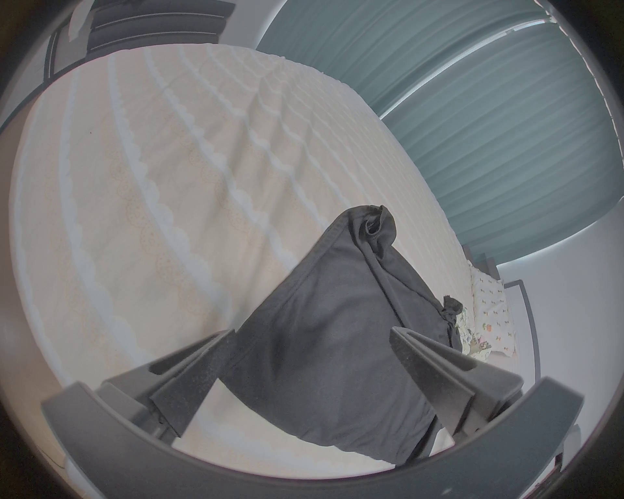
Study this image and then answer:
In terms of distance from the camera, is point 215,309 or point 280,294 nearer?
point 215,309

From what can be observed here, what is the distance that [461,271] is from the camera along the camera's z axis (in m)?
0.795

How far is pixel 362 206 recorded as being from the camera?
0.228m

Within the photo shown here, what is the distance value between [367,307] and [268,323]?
0.138 m

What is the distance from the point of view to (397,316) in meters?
0.246

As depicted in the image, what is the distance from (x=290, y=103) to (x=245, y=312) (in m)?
0.396

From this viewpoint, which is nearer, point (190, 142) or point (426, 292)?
point (190, 142)

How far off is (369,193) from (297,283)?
0.259 m

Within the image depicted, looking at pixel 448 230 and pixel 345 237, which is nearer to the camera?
pixel 345 237

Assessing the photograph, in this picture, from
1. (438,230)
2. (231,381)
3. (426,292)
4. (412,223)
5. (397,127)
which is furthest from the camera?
(397,127)

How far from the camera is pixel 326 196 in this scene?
0.785 ft

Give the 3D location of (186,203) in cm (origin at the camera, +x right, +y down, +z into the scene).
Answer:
(-11.0, -4.1, 12.5)

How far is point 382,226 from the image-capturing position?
0.800 feet

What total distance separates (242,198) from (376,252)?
0.656 feet

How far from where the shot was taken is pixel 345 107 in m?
0.515

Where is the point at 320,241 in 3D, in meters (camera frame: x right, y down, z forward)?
(0.011, -0.010, 0.198)

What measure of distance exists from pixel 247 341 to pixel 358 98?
1236 mm

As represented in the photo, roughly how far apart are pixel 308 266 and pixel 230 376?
0.402 ft

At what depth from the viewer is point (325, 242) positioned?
0.201m

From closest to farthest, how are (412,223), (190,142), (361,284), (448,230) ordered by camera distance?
1. (190,142)
2. (361,284)
3. (412,223)
4. (448,230)

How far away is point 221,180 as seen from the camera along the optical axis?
5.94 inches

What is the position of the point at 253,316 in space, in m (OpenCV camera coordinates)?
(-0.047, 0.054, 0.127)

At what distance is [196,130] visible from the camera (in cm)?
14.8
